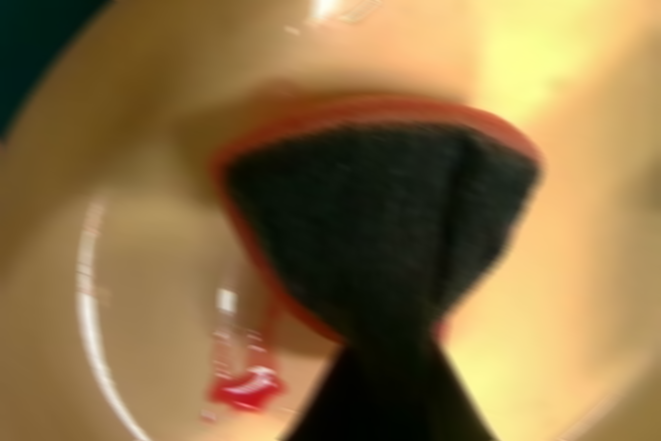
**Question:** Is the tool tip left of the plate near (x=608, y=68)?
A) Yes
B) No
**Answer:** A

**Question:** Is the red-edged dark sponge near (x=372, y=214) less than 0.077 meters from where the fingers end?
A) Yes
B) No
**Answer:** A

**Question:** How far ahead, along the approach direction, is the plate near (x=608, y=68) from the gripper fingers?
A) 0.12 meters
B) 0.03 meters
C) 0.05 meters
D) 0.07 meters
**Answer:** C

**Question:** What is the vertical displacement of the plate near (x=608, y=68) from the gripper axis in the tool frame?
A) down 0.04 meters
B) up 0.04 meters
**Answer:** B

